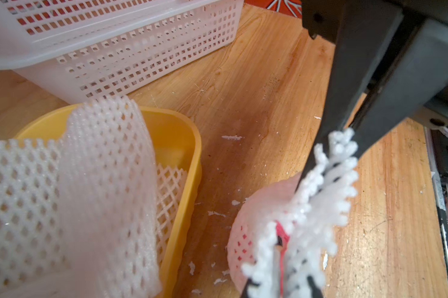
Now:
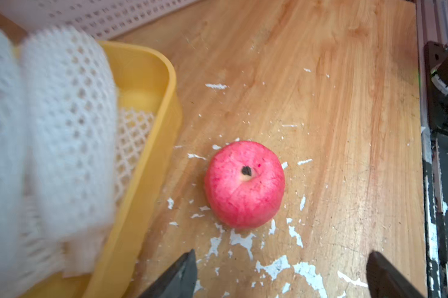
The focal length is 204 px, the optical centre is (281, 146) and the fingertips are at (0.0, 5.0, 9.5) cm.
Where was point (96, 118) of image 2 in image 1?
[139, 184]
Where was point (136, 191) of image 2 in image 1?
[172, 260]
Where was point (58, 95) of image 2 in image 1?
[107, 162]
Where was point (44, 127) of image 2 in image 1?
[96, 200]
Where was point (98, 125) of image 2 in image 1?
[142, 191]
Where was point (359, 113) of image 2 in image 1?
[371, 160]
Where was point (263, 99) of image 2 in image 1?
[278, 149]
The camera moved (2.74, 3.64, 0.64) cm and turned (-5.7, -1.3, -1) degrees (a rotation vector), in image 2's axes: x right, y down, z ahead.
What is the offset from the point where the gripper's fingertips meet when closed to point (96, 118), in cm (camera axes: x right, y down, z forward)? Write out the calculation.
Same point in image 1: (139, 184)
Lens distortion: small, but non-square pixels can throw off triangulation
Estimated depth ≈ 13.5 cm
Right of the camera = (x − centre x) × depth ÷ focal length = (96 − 281) × 13.5 ÷ 204 = -12.2 cm
Down from the camera = (y − centre y) × depth ÷ focal length = (118 − 146) × 13.5 ÷ 204 = -1.9 cm
Offset = (right, down, depth) − fingertips = (-12.2, -1.9, 13.5) − (0.0, 5.0, 9.5) = (-12.2, -6.9, 4.0) cm
Between the fingers? no
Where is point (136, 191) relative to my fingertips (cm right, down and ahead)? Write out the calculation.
Same point in image 1: (172, 260)
Lens distortion: small, but non-square pixels can throw off triangulation
Estimated depth ≈ 14.8 cm
Right of the camera ≈ -10.6 cm
Down from the camera ≈ 3.1 cm
Offset = (right, down, depth) − fingertips = (-10.6, 3.1, 14.8) − (0.0, 5.0, 9.5) = (-10.6, -1.9, 5.3) cm
Between the fingers? no
